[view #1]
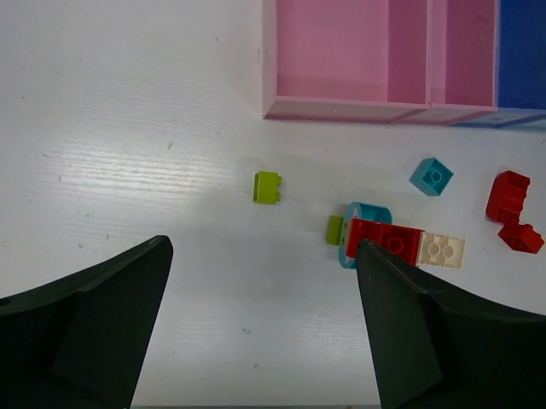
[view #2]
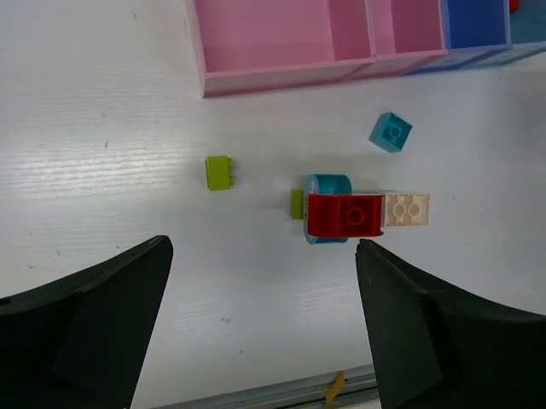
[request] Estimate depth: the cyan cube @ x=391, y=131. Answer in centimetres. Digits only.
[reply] 36.9
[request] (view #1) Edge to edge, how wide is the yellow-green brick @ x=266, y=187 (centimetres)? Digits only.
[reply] 2.4
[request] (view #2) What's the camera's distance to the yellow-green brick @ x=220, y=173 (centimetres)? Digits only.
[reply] 30.8
